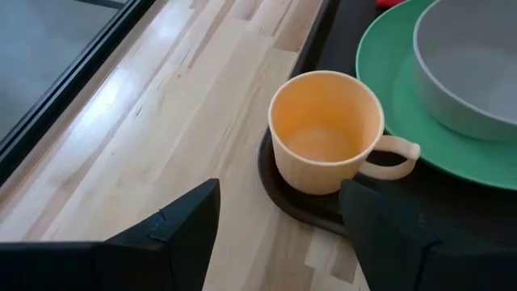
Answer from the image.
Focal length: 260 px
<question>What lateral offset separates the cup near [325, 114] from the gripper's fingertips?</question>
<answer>Roughly 5.1 centimetres to the right.</answer>
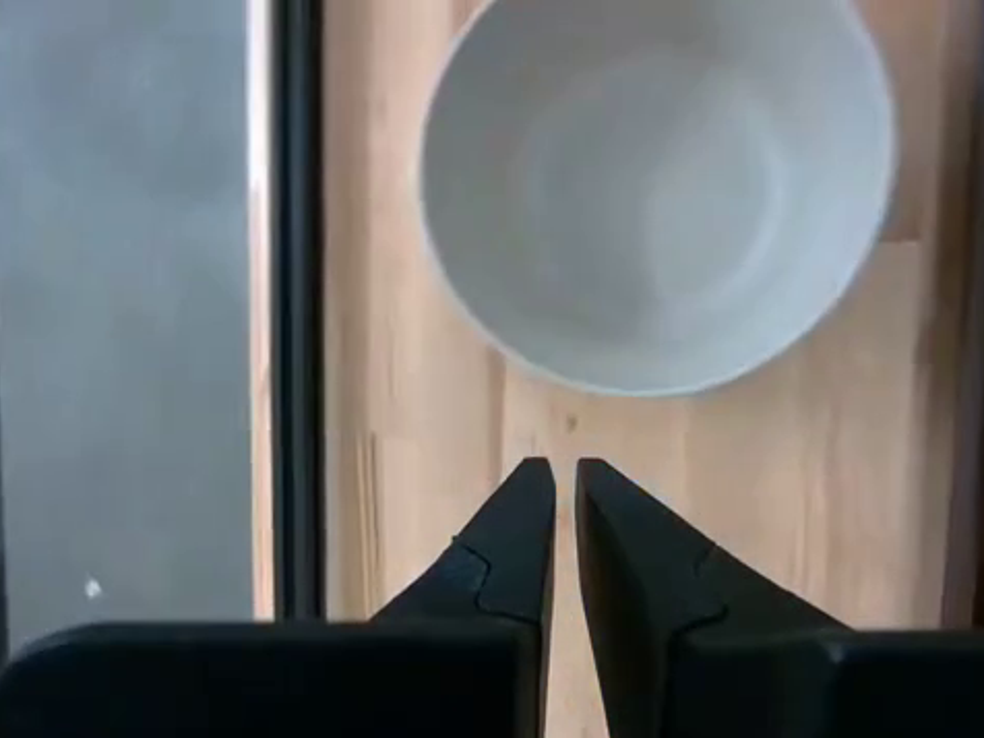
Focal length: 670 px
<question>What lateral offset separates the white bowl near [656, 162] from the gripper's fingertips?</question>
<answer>Roughly 5.4 centimetres to the right.</answer>
